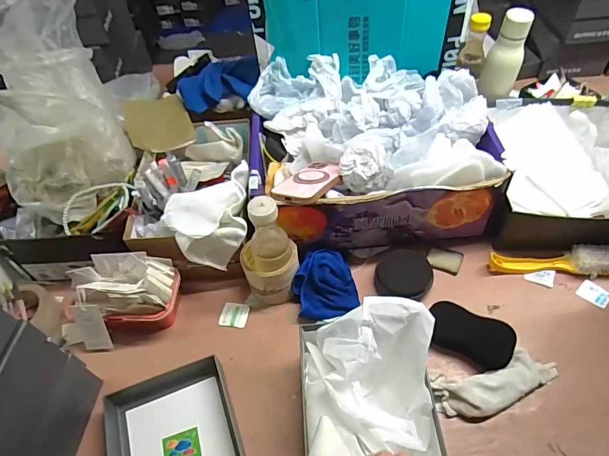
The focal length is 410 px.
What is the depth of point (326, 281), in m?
0.639
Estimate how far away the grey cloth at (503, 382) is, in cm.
56.4
